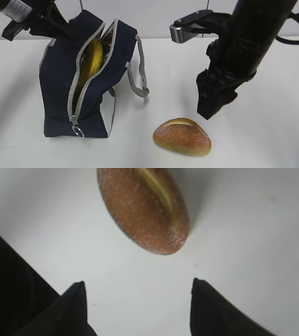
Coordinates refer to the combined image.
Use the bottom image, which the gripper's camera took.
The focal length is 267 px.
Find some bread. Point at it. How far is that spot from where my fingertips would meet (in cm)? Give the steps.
Where the fingertips would meet: pixel (137, 300), depth ~ 12.1 cm
Bread: pixel (142, 194), depth ~ 20.7 cm
Ahead = object depth - fingertip depth = 20.7 - 12.1 = 8.6 cm
Right of the fingertips ~ 0.2 cm
Down from the fingertips ~ -6.4 cm
Distance = sqrt(ahead**2 + right**2 + down**2) = sqrt(8.6**2 + 0.2**2 + (-6.4)**2) = 10.7 cm
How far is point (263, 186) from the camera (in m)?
0.261
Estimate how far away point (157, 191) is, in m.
0.209
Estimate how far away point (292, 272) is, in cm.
27.6
